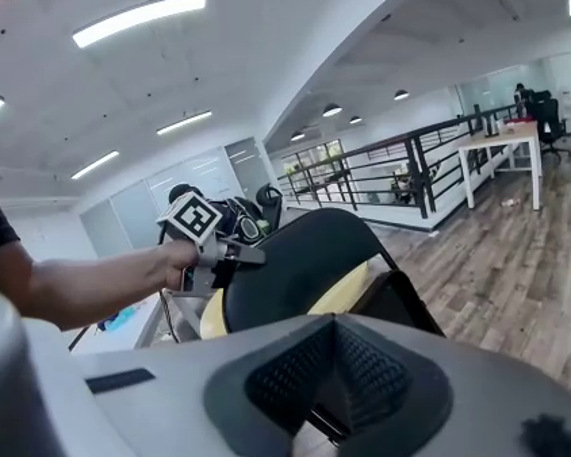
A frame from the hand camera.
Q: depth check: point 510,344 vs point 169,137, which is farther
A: point 169,137
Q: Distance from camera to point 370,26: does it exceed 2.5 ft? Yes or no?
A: Yes.
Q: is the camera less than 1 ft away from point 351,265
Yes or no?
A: No.
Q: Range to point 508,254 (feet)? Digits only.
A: 2.9
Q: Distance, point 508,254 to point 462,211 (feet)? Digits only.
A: 3.1
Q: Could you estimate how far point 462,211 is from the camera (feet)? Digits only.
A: 5.5
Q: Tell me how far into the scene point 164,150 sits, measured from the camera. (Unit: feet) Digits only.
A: 15.8
